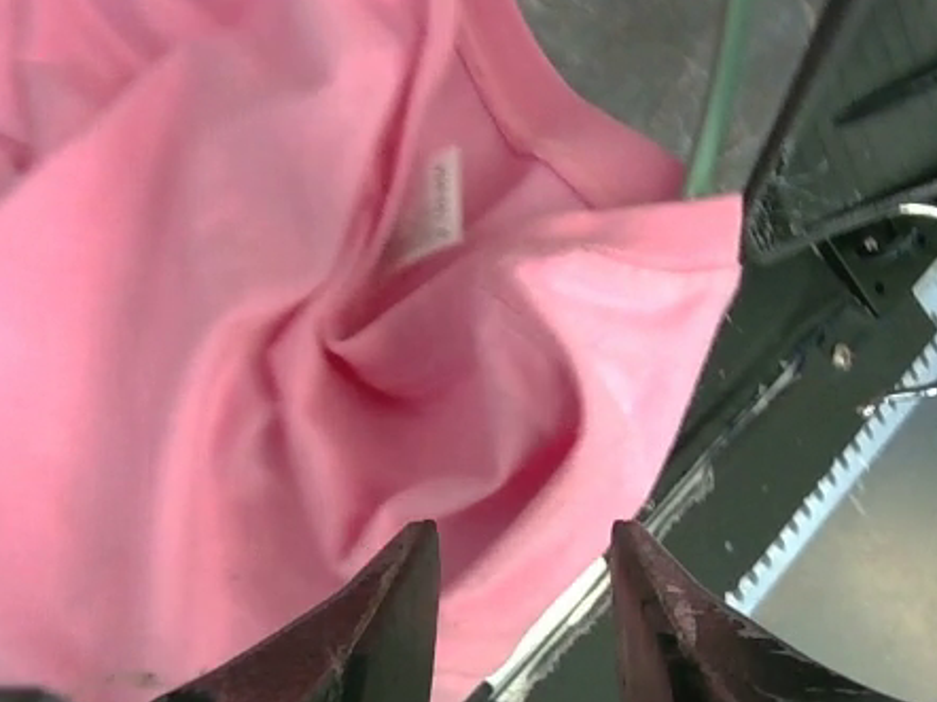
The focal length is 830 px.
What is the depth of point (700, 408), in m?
0.372
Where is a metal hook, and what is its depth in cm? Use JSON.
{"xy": [929, 389], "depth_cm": 42.3}
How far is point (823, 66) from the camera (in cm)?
17.9
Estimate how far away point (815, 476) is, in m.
0.392
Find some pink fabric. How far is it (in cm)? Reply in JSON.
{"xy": [39, 351], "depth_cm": 20.8}
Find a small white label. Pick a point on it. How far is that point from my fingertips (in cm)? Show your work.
Where the fingertips would meet: at (521, 536), depth: about 14.9 cm
Small white label: at (433, 213), depth: about 21.6 cm
Forward = object depth - fingertip depth = 21.6 - 14.9 = 6.7 cm
Right of the fingertips: about -2.4 cm
Down from the fingertips: about -7.5 cm
Distance = sqrt(forward^2 + right^2 + down^2) = sqrt(6.7^2 + (-2.4)^2 + (-7.5)^2) = 10.3 cm
